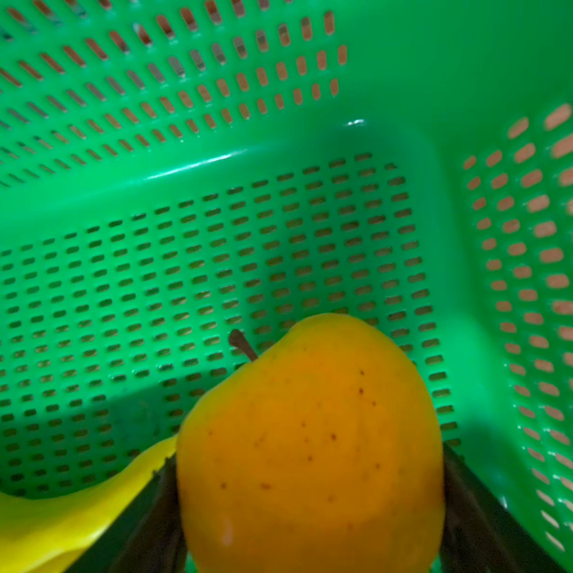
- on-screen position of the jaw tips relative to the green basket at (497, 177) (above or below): Below
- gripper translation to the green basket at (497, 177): Right by 0.062 meters, up by 0.068 meters and forward by 0.052 meters
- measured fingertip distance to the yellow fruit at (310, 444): 0.029 meters
